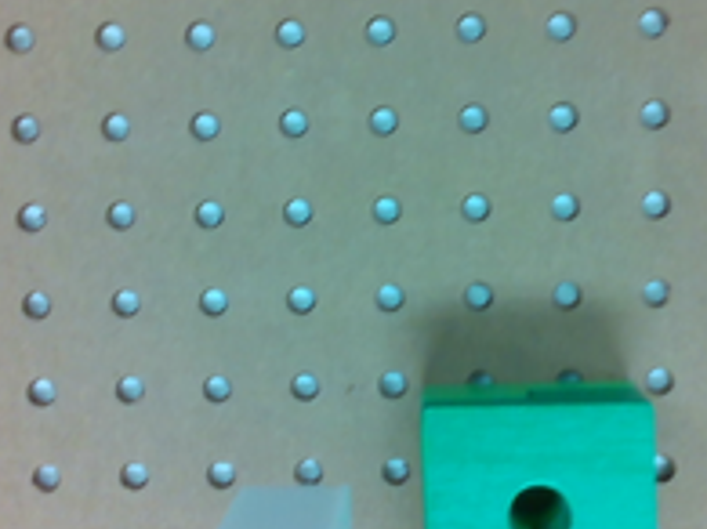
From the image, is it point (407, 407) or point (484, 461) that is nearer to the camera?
point (484, 461)

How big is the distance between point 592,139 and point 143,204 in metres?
0.13

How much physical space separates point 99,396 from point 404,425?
3.46 inches

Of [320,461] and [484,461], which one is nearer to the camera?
[484,461]

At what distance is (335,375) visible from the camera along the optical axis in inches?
12.60

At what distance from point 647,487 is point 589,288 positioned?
0.06 meters

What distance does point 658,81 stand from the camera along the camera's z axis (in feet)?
1.00

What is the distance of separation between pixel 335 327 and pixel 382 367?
0.02 m

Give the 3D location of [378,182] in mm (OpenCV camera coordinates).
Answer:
(7, -23, 313)

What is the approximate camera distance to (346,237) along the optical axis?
12.42 inches

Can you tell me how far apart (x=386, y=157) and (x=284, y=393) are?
74 mm

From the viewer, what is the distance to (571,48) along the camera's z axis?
305 millimetres

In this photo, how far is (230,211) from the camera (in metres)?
0.32

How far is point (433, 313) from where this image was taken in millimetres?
316

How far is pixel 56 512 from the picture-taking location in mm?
331

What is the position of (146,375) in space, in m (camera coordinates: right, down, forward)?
(-0.059, 0.032, 0.324)

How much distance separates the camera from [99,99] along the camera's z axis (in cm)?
31.7

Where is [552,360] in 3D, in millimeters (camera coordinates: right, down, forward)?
(57, 27, 315)

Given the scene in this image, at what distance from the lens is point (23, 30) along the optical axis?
0.32 metres

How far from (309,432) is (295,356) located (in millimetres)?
22

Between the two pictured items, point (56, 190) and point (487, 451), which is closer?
point (487, 451)
